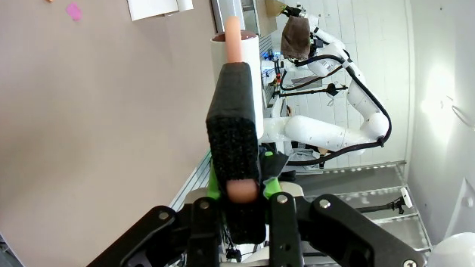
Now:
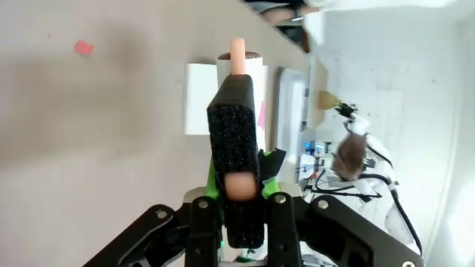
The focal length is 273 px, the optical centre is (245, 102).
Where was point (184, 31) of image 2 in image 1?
out of view
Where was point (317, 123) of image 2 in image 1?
[269, 31]
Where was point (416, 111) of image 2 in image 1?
[365, 5]
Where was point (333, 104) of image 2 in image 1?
[281, 9]
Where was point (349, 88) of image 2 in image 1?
out of view
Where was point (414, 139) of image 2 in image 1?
[369, 32]
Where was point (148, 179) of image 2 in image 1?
[110, 57]
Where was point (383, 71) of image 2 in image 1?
out of view
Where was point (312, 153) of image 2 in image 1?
[271, 59]
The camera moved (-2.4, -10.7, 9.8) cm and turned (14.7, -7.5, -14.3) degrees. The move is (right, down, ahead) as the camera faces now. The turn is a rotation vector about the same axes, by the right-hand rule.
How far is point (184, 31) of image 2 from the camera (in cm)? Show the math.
In image 1: out of view, so can't triangulate
Depth by eye ≈ 36.3 cm
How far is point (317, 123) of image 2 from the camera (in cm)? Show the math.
In image 1: (269, 31)
Lens distortion: small
Corrected for the turn = (269, 31) rotated by (-14.7, 7.5, 14.3) degrees = (312, 114)
Disparity in y = 114 − 123 = -9 px, too small to triangulate
Depth by eye ≈ 253.6 cm
